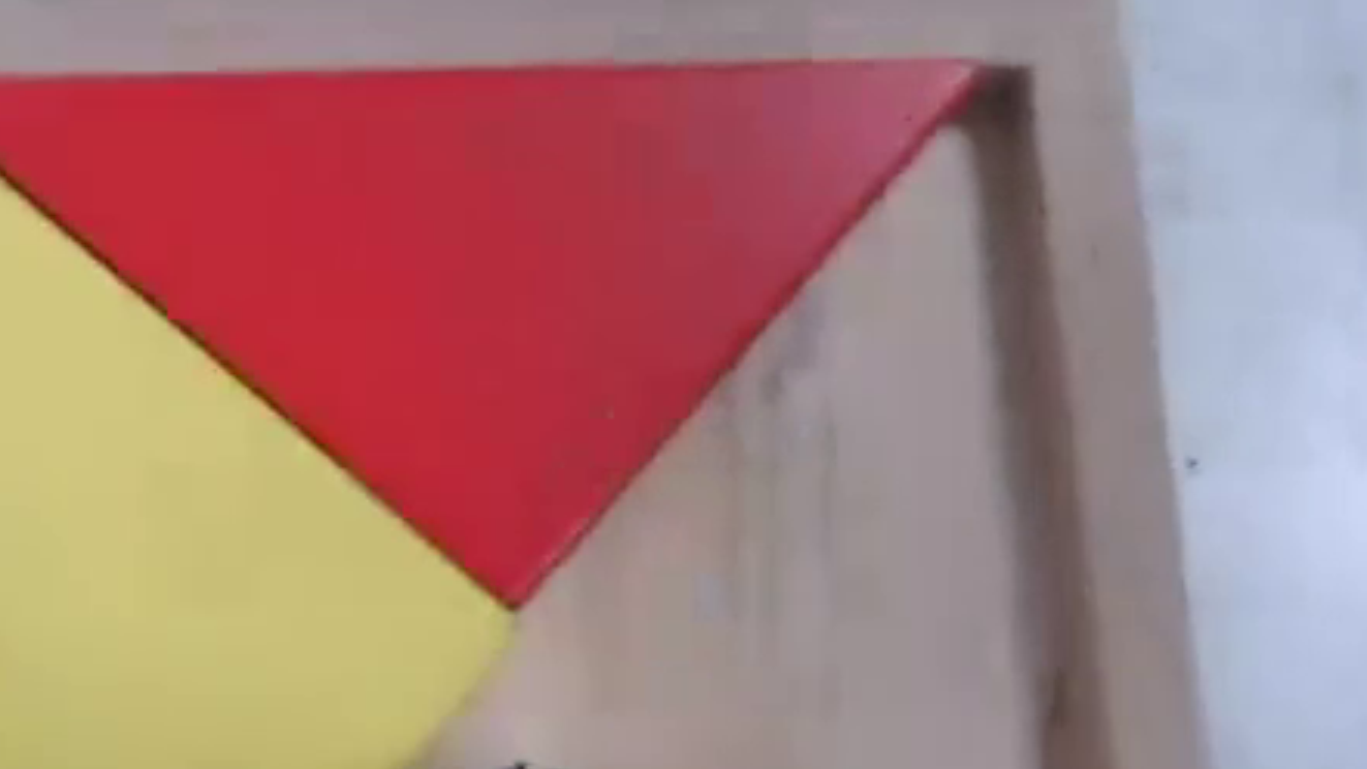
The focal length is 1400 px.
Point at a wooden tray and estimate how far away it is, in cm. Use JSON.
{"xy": [1111, 444], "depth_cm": 13.5}
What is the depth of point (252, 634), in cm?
12.3
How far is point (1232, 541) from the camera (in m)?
0.14
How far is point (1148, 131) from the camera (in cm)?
14.5
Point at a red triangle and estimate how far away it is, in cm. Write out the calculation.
Location: (463, 255)
Opposite edges: (447, 70), (456, 560)
Span in pixels = sqrt((456 - 447)^2 + (560 - 70)^2) = 490 px
Physical span: about 4.5 cm
Depth = focal length * physical span / span in pixels = 1400 * 4.5 / 490 = 12.9 cm
